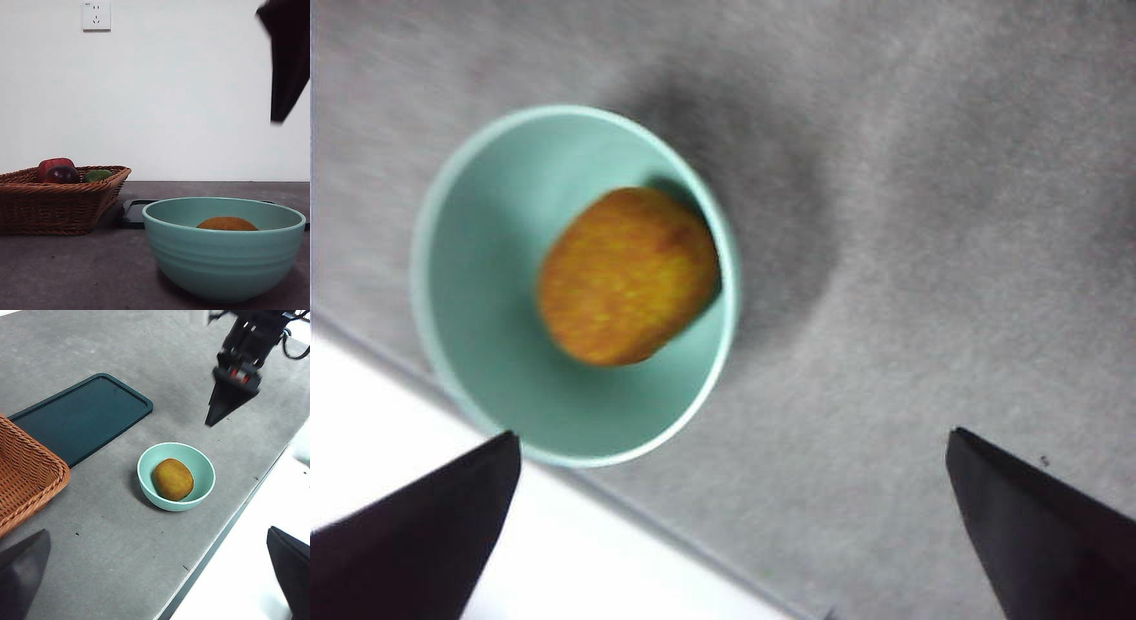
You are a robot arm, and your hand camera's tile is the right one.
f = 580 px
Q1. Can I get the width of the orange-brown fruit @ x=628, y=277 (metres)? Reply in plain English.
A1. From the image, the width of the orange-brown fruit @ x=628, y=277 is estimated at 0.070 m.

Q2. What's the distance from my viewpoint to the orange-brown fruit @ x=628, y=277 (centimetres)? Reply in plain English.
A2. From the viewpoint of this photo, the orange-brown fruit @ x=628, y=277 is 19.6 cm away.

